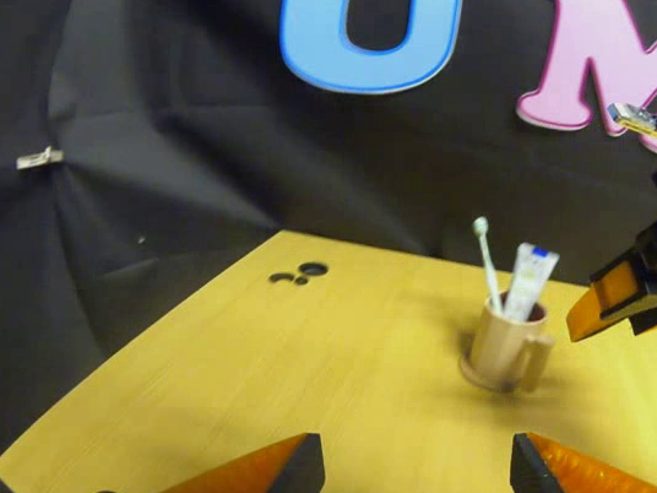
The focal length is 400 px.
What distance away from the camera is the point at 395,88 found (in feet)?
1.819

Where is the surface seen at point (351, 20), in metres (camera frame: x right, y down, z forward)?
(0.011, -0.400, 0.522)

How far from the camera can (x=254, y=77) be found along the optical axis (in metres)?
0.621

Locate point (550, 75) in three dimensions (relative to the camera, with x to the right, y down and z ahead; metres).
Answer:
(0.310, -0.300, 0.465)

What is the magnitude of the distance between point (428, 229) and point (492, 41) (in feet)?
1.296

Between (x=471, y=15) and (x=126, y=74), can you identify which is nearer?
(x=471, y=15)

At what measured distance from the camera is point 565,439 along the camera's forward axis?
29.7 cm

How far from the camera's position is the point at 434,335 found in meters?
0.493

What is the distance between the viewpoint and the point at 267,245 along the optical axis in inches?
29.66

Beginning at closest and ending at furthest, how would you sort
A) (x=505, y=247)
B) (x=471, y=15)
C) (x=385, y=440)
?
(x=385, y=440) → (x=471, y=15) → (x=505, y=247)

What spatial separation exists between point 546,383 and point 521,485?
1.118 ft

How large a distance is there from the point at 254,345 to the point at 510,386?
0.311 metres

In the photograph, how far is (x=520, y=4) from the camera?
428 millimetres

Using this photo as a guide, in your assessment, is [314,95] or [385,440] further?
[314,95]

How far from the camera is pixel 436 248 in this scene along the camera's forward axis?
0.721 meters

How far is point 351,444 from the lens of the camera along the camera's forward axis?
1.053ft

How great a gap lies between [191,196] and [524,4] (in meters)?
0.678

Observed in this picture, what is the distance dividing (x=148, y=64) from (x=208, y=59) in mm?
128

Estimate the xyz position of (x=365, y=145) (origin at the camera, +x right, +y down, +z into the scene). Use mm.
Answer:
(56, -192, 637)

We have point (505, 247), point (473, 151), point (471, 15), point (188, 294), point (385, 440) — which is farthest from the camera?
point (188, 294)

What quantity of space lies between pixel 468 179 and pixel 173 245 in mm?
570

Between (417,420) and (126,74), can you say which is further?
(126,74)

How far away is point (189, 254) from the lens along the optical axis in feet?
2.499
